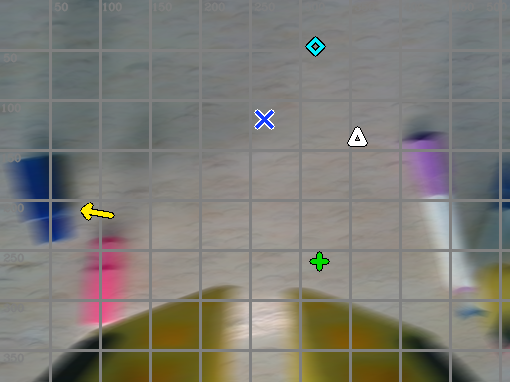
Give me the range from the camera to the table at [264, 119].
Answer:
14.4 cm
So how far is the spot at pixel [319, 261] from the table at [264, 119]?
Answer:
8.1 cm
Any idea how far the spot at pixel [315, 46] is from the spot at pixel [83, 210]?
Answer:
12.7 cm
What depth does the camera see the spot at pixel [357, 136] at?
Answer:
15.9 cm
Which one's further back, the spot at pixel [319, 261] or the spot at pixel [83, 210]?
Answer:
the spot at pixel [319, 261]
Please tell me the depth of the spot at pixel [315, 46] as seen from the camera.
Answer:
14.4 cm
